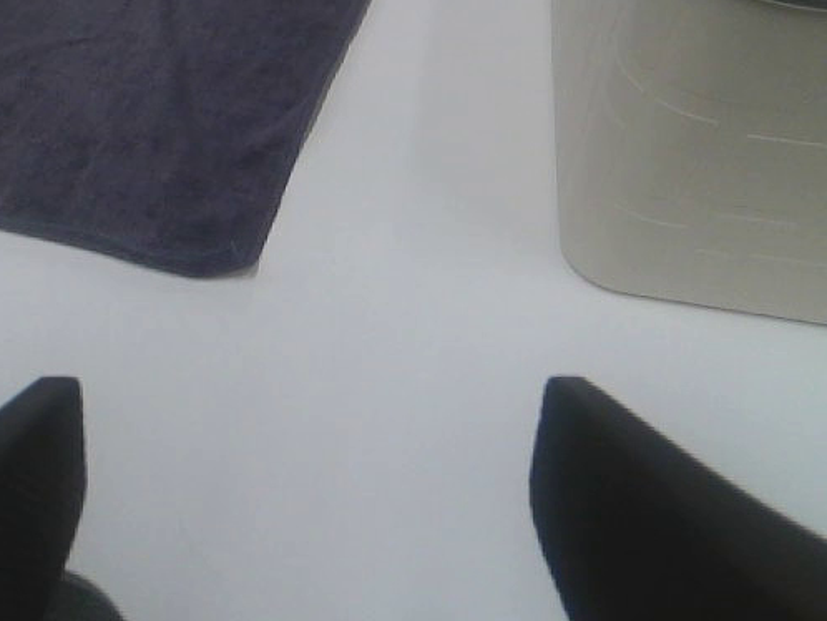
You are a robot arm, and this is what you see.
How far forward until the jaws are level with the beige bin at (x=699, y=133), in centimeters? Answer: Around 22.8 centimeters.
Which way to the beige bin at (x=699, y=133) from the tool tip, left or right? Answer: Right.
